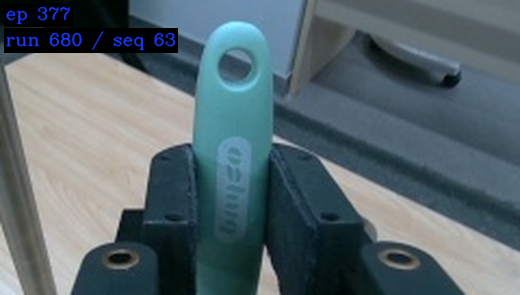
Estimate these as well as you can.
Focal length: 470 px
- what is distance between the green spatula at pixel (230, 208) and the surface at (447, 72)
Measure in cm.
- 193.3cm.
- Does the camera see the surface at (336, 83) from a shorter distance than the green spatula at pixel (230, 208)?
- Nope.
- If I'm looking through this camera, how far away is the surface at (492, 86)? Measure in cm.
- 197.1cm.
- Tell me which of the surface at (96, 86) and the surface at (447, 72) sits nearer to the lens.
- The surface at (96, 86).
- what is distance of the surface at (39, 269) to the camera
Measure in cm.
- 23.8cm.
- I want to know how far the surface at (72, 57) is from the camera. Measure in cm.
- 70.6cm.
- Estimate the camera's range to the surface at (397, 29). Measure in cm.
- 144.5cm.
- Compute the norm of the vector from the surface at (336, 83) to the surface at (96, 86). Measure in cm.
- 130.3cm.
